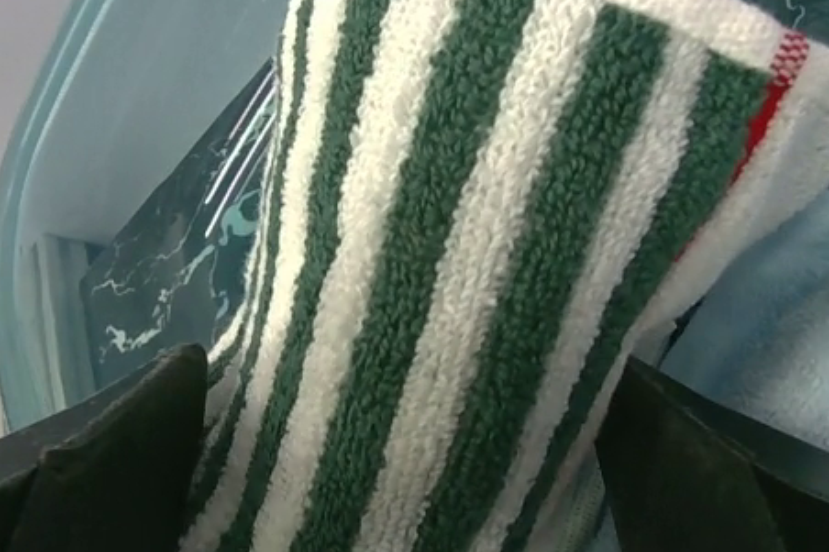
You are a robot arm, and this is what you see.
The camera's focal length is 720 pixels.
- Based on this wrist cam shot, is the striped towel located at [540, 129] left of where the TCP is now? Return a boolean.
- false
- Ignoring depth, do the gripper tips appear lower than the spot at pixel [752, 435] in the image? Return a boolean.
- false
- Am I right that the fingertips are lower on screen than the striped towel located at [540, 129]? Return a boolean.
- true
